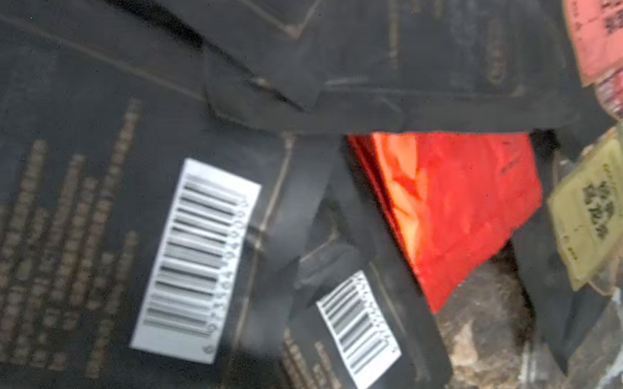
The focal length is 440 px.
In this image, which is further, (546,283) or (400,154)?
(546,283)

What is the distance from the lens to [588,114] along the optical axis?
163 mm

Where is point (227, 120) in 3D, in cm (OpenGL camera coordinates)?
(-1.7, 1.4, -9.2)

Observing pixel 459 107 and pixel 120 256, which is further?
pixel 459 107

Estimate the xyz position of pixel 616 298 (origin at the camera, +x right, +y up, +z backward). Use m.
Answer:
(0.130, -0.042, -0.186)

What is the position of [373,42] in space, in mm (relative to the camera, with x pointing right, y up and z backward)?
(14, 31, -101)

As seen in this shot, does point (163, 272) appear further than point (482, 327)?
No

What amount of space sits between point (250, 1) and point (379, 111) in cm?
3.5

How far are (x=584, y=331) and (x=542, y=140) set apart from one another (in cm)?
7.4

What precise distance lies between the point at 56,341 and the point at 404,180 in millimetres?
82

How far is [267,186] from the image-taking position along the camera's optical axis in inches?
3.80

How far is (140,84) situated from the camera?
84 mm

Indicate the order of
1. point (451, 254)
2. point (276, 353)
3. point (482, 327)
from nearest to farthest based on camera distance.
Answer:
point (276, 353), point (451, 254), point (482, 327)

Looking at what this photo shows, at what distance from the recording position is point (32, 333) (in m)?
0.080

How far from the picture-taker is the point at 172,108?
0.285ft

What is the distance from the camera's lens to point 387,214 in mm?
116

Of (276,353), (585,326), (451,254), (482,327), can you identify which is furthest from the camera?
(585,326)

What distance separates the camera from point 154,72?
0.280ft

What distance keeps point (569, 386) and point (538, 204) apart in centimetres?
8.1

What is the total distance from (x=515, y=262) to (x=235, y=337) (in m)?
0.107

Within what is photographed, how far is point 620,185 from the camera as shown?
17.9 cm

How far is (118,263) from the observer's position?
0.084m

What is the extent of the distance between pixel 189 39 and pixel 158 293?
0.155ft
